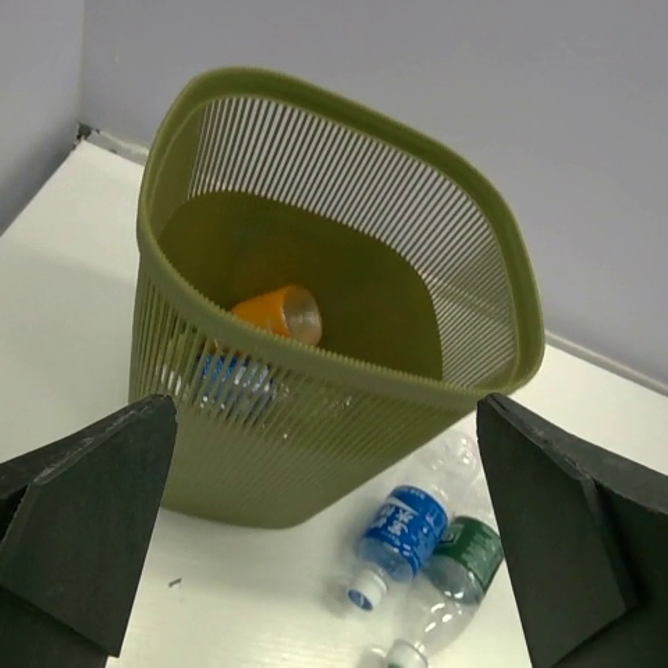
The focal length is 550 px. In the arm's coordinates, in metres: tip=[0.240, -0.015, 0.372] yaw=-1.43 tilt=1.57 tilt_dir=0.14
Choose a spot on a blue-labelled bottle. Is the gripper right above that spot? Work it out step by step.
Blue-labelled bottle: at (230, 380)
Where the gripper would land: (145, 640)
Gap right in the picture: about -0.007 m (measured in the arm's xy plane; from this camera angle, the point appears right of the landing spot)
Gap up in the picture: about 0.081 m
Picture right, in the arm's axes = (cos(yaw), sin(yaw)) = (cos(-1.43), sin(-1.43)) = (0.140, -0.990)
Picture up, in the arm's axes = (-sin(yaw), cos(yaw)) = (0.990, 0.140)
Move = gap right * picture right + gap up * picture up = -0.007 * (0.140, -0.990) + 0.081 * (0.990, 0.140) = (0.079, 0.018) m
Goal = tip + move = (0.240, -0.015) + (0.079, 0.018) = (0.319, 0.003) m
Length of the move = sqrt(0.079^2 + 0.018^2) = 0.081 m
Lined up (within 0.02 m)? 0.081 >= 0.02, so no
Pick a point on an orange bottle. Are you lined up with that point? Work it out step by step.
Orange bottle: at (277, 309)
Where the gripper would land: (145, 640)
Gap right in the picture: about 0.047 m
Gap up in the picture: about 0.255 m
Picture right, in the arm's axes = (cos(yaw), sin(yaw)) = (cos(-1.43), sin(-1.43)) = (0.140, -0.990)
Picture up, in the arm's axes = (-sin(yaw), cos(yaw)) = (0.990, 0.140)
Move = gap right * picture right + gap up * picture up = 0.047 * (0.140, -0.990) + 0.255 * (0.990, 0.140) = (0.259, -0.011) m
Goal = tip + move = (0.240, -0.015) + (0.259, -0.011) = (0.499, -0.026) m
Length of the move = sqrt(0.259^2 + (-0.011)^2) = 0.259 m
Lined up (within 0.02 m)? 0.259 >= 0.02, so no
